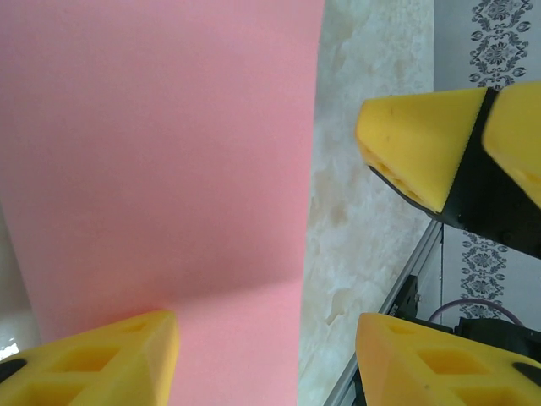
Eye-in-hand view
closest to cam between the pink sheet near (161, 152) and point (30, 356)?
point (30, 356)
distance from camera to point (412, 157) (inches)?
5.0
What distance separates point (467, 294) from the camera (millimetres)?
670
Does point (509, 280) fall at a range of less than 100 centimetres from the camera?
Yes.
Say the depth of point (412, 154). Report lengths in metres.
0.128
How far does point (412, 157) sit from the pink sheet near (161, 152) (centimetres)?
9.3
